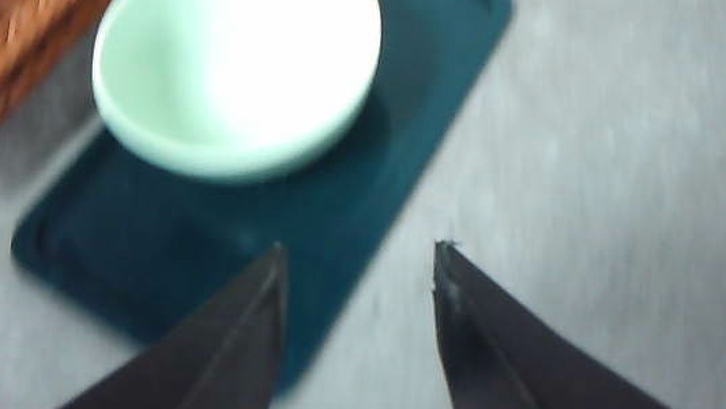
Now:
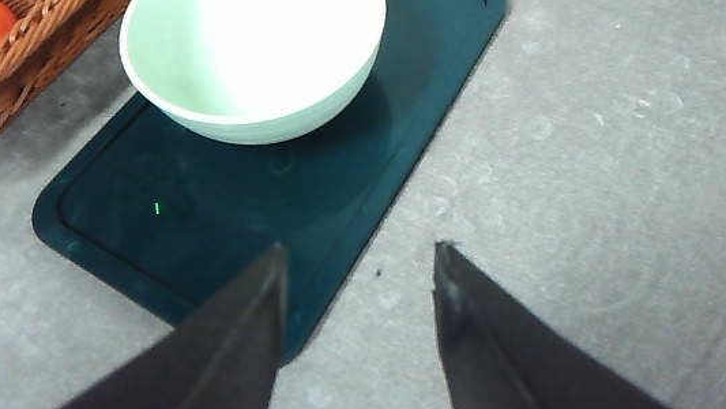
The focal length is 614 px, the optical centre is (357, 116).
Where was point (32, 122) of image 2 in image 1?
[8, 138]
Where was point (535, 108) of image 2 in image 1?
[542, 123]
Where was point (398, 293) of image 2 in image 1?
[397, 330]
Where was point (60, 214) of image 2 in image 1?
[40, 243]
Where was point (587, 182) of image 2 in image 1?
[597, 206]
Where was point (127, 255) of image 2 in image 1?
[111, 288]
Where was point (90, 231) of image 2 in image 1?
[72, 261]
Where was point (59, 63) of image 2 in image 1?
[35, 73]
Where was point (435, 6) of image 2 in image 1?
[435, 7]
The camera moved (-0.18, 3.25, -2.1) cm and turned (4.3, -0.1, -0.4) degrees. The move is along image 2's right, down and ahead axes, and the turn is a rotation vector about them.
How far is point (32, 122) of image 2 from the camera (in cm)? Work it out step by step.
Match in image 1: (8, 138)
Lens distortion: small
With the camera's turn undone = (8, 138) rotated by (-4.3, 0.1, 0.4) degrees = (7, 182)
Shift in y = 182 − 122 = 60 px
Pixels from centre = 182 − 116 = 66 px
Depth = (focal length × move down − pixels from centre × move ahead) ÷ shift = (614 × 3.25 − 66 × (-2.1)) ÷ 60 = (1995.5 − (-138.6)) ÷ 60 = 2134.1 ÷ 60 = 35.6 cm
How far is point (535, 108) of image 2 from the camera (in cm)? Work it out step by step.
Match in image 1: (542, 123)
Lens distortion: small
With the camera's turn undone = (542, 123) rotated by (-4.3, 0.1, 0.4) degrees = (544, 171)
Shift in y = 171 − 108 = 63 px
Pixels from centre = 171 − 116 = 55 px
Depth = (focal length × move down − pixels from centre × move ahead) ÷ shift = (614 × 3.25 − 55 × (-2.1)) ÷ 63 = (1995.5 − (-115.5)) ÷ 63 = 2111 ÷ 63 = 33.5 cm
